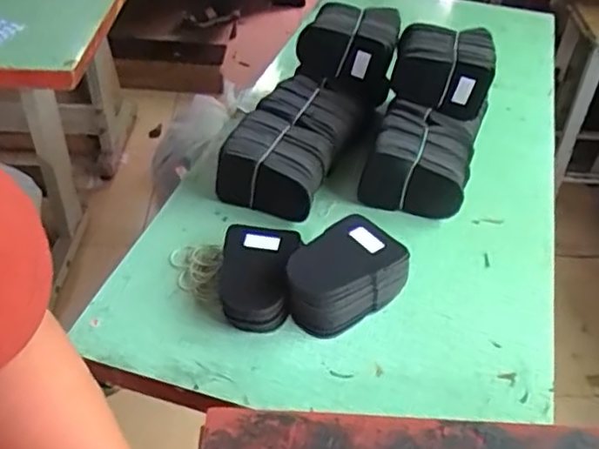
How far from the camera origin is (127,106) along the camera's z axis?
2228 millimetres

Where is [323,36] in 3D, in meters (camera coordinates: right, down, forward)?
(0.036, -0.281, 0.927)

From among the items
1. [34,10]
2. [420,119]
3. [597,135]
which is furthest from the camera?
[597,135]

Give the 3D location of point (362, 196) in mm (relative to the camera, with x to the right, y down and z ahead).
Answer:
(89, -40, 877)

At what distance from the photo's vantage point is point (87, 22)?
174.5cm

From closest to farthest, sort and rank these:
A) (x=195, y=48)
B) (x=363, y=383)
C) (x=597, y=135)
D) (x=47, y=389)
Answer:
(x=47, y=389)
(x=363, y=383)
(x=597, y=135)
(x=195, y=48)

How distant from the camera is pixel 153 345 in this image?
68.2 centimetres

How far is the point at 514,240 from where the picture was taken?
842mm

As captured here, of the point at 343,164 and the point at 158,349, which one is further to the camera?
the point at 343,164

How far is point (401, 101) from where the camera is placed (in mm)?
897

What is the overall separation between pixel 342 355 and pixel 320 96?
42.0 centimetres

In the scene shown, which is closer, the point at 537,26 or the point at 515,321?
the point at 515,321

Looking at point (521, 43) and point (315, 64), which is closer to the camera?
point (315, 64)

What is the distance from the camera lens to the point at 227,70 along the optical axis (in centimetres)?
262.2

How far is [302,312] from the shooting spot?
0.71 m

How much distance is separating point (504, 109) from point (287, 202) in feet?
1.60

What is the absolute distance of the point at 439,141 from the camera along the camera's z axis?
88.3 cm

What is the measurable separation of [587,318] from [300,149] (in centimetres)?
115.1

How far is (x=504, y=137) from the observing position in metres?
1.06

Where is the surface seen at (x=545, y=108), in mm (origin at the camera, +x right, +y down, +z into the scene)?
(432, -204, 1091)

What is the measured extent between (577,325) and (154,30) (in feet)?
5.78

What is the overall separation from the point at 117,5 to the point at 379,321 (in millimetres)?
966

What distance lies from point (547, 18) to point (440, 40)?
0.59 m
